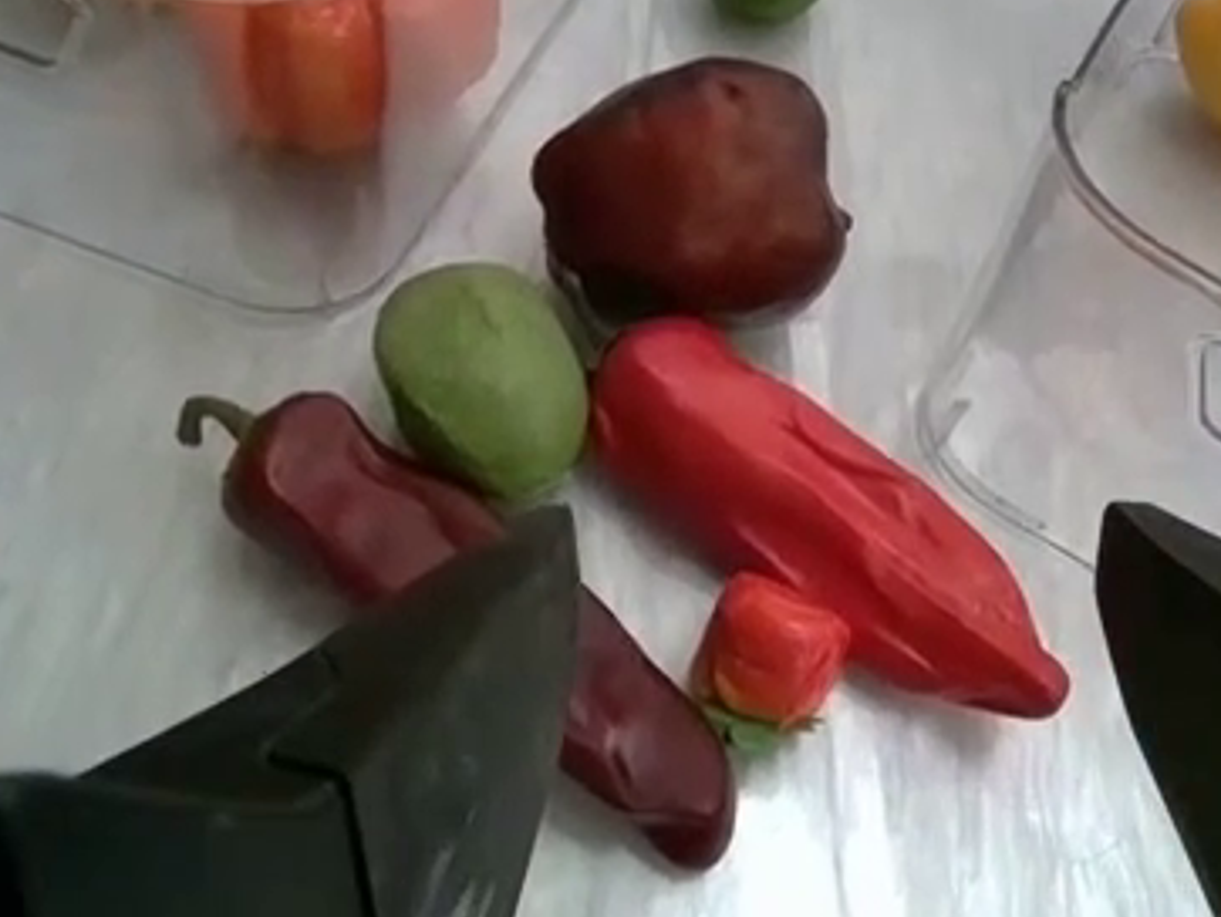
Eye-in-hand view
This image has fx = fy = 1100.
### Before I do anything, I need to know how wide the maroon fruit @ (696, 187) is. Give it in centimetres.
approx. 6.9 cm

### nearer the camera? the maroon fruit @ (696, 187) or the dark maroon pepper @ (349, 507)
the dark maroon pepper

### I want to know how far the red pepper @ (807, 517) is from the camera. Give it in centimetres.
approx. 23.9 cm

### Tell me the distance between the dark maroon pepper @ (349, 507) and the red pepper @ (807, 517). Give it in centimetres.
approx. 9.5 cm

